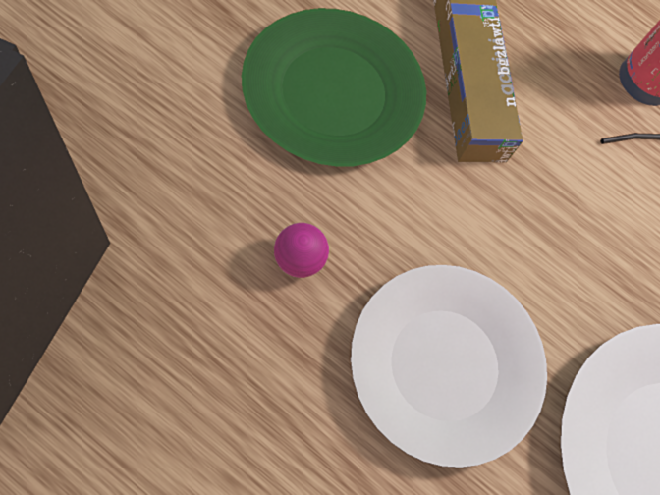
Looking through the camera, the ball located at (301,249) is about 49.7 centimeters away.
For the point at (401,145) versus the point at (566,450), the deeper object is the point at (401,145).
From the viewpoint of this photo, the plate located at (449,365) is 51.8 centimeters away.
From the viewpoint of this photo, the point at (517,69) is 63.9 centimeters away.
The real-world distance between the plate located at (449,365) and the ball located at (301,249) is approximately 14.8 centimeters.
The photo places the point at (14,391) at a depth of 46.4 centimeters.
